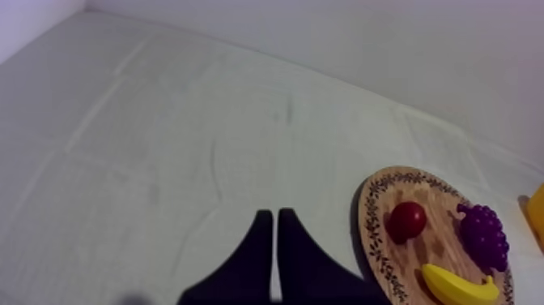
Checking: how far is the grapes near (x=484, y=236) from my camera right now? ~14.3 inches
Could you tell me how far apart the red fruit near (x=407, y=221) and the grapes near (x=484, y=236) really are? ~5.7 inches
Checking: how far is the red fruit near (x=407, y=221) from my camera right now? ~13.9 inches
Please compute the straight-line distance between the board near (x=381, y=244) and the banana near (x=457, y=286). ~4.4 inches
How much distance separates the camera from the banana near (x=457, y=286)? ~11.5 inches
